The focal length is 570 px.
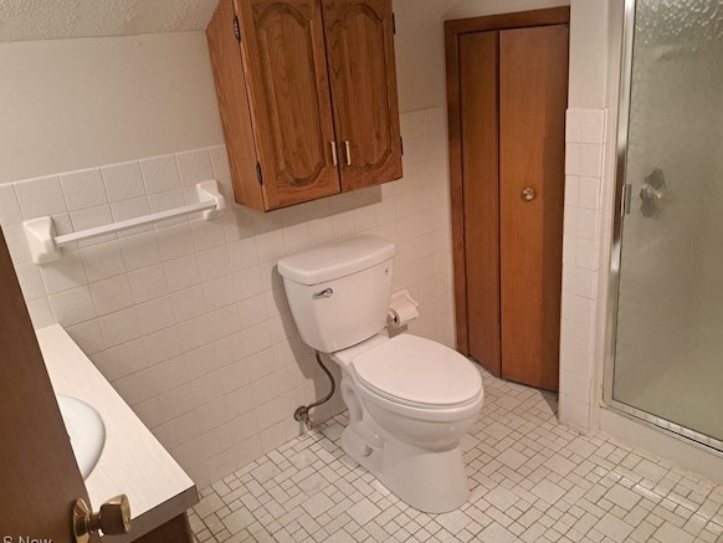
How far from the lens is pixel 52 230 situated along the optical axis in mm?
1630

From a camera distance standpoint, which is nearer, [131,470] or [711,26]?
[131,470]

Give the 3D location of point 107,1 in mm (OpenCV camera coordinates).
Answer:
(-659, -700, 1494)

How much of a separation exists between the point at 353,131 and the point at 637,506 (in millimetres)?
1568

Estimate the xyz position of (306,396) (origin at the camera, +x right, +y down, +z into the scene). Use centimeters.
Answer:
(-23, 52, 238)

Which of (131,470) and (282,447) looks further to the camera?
(282,447)

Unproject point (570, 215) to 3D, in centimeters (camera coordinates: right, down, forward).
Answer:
(75, -20, 204)

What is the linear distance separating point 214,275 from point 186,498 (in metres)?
1.08

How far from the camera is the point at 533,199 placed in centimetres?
229

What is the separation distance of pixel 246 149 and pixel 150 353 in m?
0.74

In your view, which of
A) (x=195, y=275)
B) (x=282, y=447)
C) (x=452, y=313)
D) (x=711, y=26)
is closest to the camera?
(x=711, y=26)

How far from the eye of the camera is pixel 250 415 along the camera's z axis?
2.23 m

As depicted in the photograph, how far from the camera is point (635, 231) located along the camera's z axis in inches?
76.5

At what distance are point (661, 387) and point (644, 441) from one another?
0.76 ft

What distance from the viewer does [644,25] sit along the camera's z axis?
1.72m

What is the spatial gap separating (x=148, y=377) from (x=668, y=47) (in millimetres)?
1937

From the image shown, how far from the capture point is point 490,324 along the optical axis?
2.66 m

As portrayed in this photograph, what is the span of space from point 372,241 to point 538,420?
1.01m

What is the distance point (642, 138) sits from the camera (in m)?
1.83

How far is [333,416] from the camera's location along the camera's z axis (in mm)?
2510

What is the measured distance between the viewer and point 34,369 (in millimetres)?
680

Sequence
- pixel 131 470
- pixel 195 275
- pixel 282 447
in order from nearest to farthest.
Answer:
pixel 131 470
pixel 195 275
pixel 282 447
